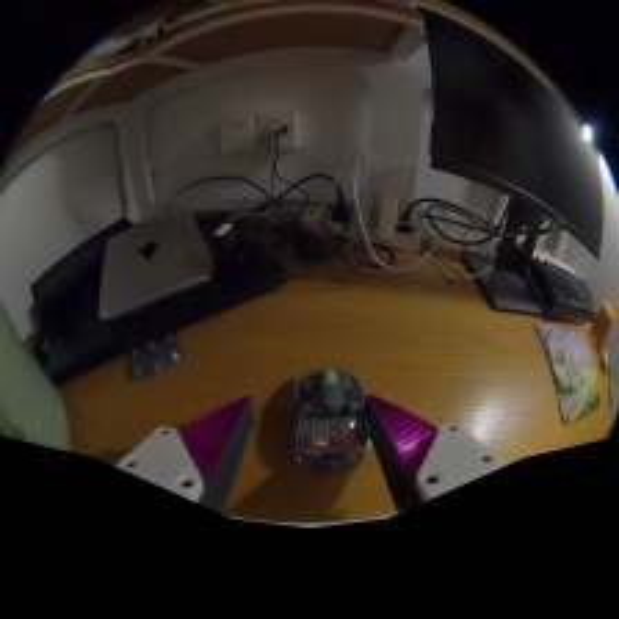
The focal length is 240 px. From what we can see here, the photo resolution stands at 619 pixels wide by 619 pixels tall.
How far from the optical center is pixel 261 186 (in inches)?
19.77

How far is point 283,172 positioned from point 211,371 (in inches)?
17.43

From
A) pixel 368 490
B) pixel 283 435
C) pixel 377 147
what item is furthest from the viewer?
pixel 377 147

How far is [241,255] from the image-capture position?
288 millimetres

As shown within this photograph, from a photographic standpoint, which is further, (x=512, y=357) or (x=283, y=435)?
(x=512, y=357)

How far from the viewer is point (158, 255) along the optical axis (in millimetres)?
303

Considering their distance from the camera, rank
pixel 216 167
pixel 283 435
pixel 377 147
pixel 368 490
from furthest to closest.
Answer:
pixel 216 167 → pixel 377 147 → pixel 283 435 → pixel 368 490

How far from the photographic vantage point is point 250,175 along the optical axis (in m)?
0.486

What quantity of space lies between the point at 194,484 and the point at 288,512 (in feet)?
0.379

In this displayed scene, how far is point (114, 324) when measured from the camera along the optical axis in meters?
0.223

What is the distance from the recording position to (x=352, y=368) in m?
0.236

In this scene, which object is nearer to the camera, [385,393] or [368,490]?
[368,490]

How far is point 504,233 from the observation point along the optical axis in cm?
33.9

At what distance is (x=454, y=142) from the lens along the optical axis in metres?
0.192

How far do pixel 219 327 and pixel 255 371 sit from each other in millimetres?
80

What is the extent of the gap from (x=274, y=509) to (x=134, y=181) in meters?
0.744

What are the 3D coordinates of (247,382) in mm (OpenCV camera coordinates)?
(-61, 72, 221)

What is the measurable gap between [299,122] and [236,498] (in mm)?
589

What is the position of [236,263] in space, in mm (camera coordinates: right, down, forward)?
(-91, -56, 287)

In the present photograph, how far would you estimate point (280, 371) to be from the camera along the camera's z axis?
23.3cm

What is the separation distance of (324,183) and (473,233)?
385 mm

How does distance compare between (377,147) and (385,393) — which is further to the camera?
(377,147)

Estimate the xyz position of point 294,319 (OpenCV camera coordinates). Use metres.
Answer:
(-0.019, 0.012, 0.288)
